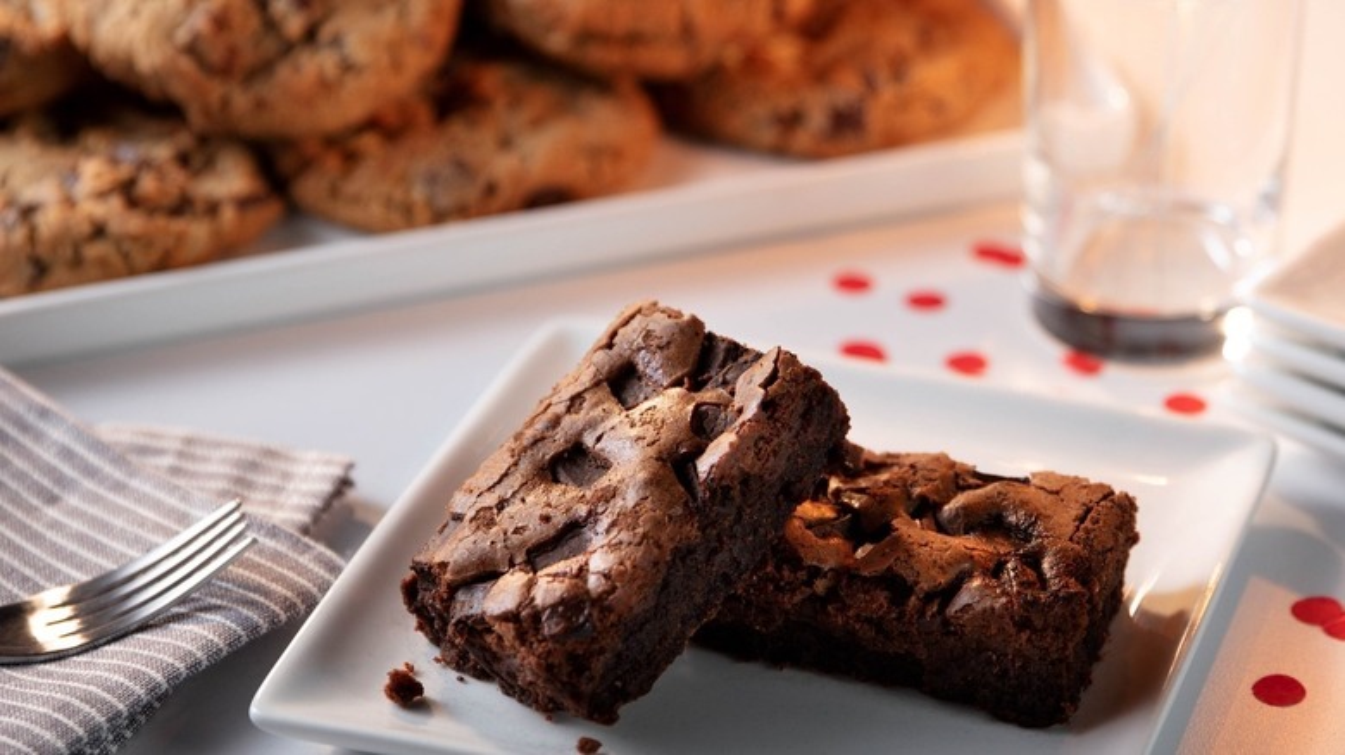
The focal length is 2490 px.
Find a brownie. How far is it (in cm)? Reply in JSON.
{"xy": [623, 514], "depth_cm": 39.5}
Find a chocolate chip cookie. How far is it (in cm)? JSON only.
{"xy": [476, 147], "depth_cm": 58.7}
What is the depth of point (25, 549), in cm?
45.8
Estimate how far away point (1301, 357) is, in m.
0.47
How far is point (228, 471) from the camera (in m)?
0.49
